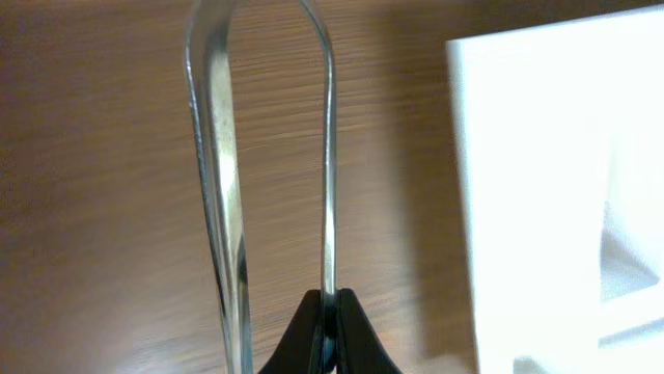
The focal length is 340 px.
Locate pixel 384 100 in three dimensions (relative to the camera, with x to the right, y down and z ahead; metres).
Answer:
(0.037, -0.064, 0.248)

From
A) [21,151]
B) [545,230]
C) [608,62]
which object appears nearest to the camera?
[21,151]

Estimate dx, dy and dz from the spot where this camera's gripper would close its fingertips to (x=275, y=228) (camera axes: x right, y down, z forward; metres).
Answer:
(-0.043, -0.004, 0.156)

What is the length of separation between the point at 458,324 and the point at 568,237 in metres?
0.118

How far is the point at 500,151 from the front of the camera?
0.230m

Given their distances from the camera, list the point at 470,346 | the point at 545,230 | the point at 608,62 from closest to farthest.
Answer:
1. the point at 608,62
2. the point at 545,230
3. the point at 470,346

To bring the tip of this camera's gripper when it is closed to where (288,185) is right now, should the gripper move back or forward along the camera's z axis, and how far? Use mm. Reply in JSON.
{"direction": "forward", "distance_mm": 152}

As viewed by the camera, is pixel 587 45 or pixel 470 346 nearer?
pixel 587 45

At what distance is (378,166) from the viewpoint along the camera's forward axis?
0.258 meters

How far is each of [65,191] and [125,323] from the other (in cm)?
10.2

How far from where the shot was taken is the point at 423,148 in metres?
0.262

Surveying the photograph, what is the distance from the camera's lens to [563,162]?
0.248 meters

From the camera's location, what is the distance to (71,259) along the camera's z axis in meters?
0.227

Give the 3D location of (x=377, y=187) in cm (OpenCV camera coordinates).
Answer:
(3.3, 0.0, 26.1)

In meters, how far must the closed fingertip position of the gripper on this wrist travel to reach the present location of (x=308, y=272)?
0.173

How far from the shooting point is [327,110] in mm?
242

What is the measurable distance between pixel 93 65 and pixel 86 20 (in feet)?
0.086

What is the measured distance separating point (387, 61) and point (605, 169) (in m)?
0.224

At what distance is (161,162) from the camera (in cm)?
22.7

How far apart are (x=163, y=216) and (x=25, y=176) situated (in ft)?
0.280

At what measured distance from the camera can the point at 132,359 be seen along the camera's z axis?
250 mm

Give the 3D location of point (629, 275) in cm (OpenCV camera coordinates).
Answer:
(26.0, 7.7, 29.4)

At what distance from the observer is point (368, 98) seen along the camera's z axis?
246 mm

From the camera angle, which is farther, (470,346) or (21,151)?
(470,346)

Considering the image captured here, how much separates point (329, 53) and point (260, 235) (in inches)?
5.48

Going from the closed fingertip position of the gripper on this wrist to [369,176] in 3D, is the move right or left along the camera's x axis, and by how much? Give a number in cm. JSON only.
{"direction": "right", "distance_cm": 2.8}

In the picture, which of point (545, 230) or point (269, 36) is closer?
point (269, 36)
